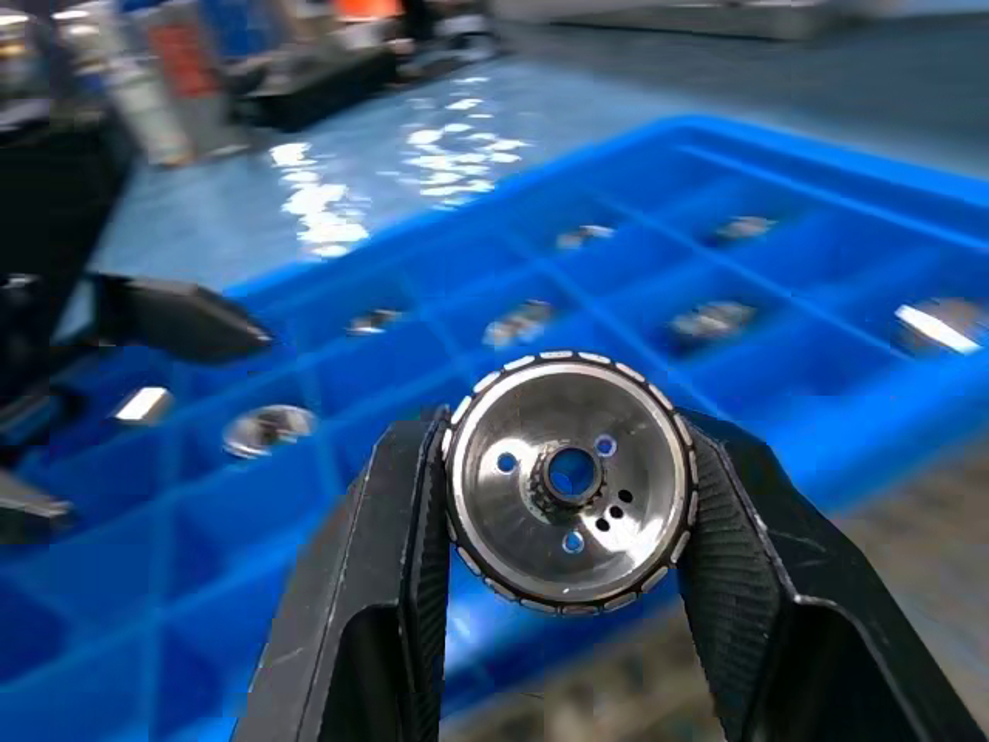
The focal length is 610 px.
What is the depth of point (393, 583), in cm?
6.2
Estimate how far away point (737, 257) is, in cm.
23.2
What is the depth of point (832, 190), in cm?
23.8
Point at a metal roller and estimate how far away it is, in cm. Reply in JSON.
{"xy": [572, 464], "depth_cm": 8.6}
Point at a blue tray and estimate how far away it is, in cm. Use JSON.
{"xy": [815, 377], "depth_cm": 19.2}
